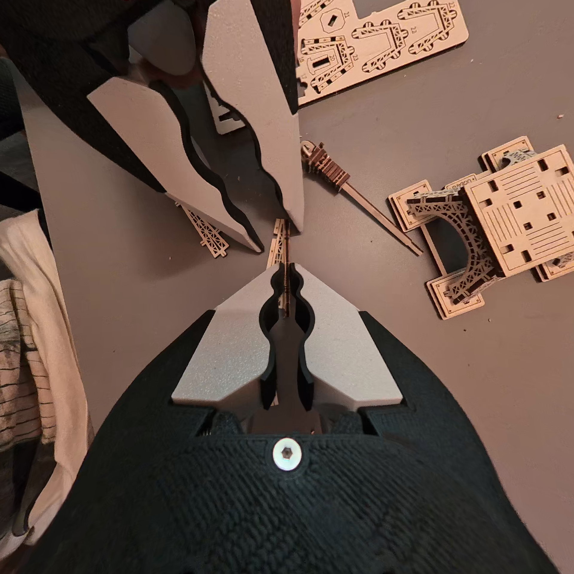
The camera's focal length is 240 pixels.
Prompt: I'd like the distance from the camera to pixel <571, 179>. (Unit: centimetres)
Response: 10.9 centimetres

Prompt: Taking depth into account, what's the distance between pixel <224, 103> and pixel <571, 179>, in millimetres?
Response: 157 millimetres

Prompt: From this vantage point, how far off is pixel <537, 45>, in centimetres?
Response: 14.4 centimetres

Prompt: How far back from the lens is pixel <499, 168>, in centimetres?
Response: 14.0 centimetres

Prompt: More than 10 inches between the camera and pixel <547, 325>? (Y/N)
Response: N

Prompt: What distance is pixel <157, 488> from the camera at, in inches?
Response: 1.8 inches

